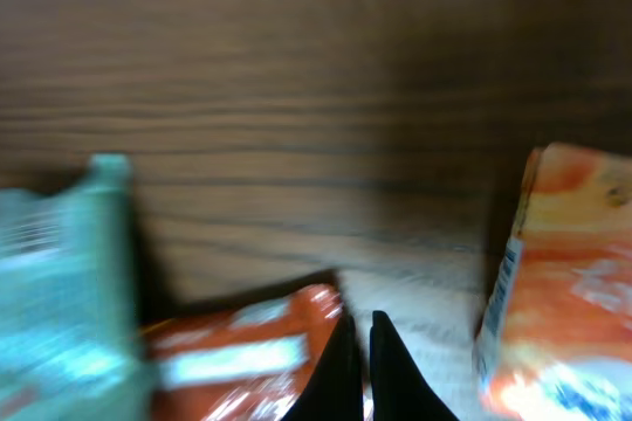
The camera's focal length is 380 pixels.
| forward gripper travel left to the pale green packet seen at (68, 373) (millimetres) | 17 |
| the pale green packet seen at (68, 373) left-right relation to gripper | left |
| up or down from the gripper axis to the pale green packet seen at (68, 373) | down |
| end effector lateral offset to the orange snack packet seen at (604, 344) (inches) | right 2.6 |
